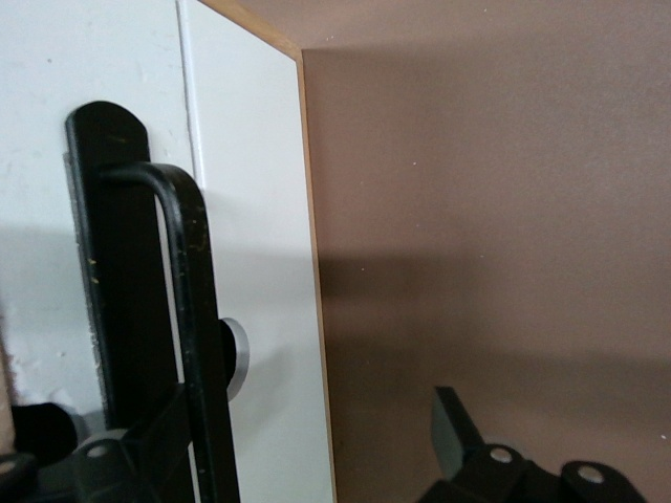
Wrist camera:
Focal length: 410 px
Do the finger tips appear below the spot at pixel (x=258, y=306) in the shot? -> Yes.
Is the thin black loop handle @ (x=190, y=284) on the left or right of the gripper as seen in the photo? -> I'd say left.
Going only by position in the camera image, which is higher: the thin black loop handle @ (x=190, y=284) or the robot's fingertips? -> In the camera image, the thin black loop handle @ (x=190, y=284) appears higher than the robot's fingertips.
